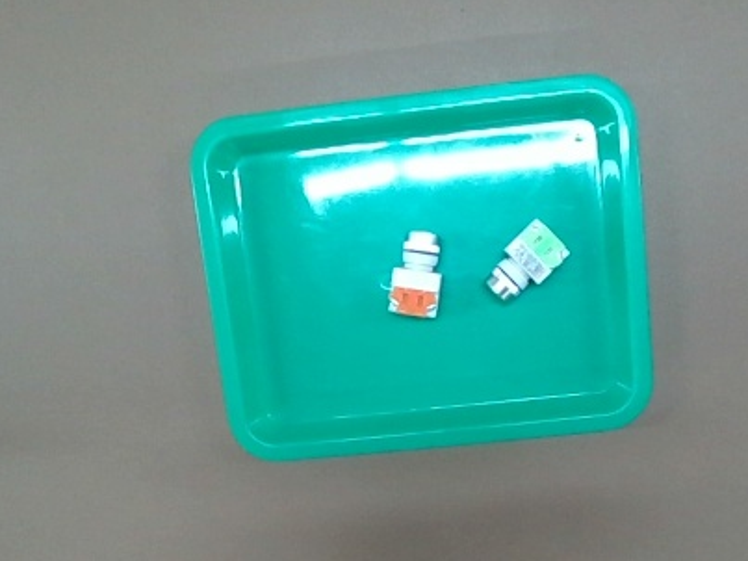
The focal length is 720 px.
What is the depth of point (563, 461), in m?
0.59
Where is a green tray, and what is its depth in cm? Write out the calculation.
Location: (322, 340)
Opposite edges: (208, 294), (645, 247)
Apparent size = sqrt((645 - 208)**2 + (294 - 247)**2) = 440 px
Real size ~ 33.3 cm
Distance = focal length * real size / apparent size = 720 * 33.3 / 440 = 54.5 cm
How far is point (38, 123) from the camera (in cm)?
56.3
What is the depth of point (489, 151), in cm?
55.4
